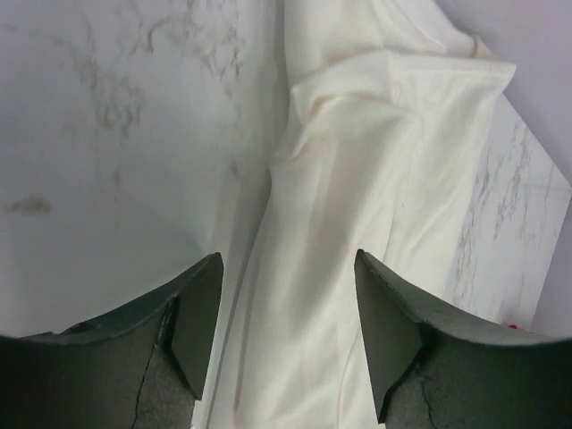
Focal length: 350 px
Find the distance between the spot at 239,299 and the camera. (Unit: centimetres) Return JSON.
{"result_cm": 17}

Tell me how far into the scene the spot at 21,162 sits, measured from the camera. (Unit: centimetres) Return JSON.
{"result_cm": 10}

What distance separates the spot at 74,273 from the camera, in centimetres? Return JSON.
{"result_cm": 12}

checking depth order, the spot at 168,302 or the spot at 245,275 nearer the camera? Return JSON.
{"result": "spot at 168,302"}

